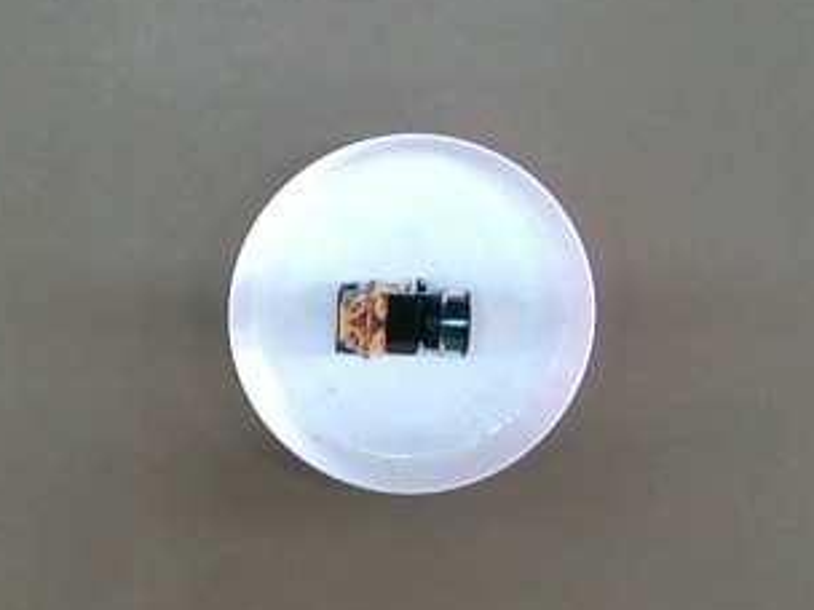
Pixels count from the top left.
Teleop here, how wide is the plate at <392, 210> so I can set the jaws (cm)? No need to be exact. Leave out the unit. 18
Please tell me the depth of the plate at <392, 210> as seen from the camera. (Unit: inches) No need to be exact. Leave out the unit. 21
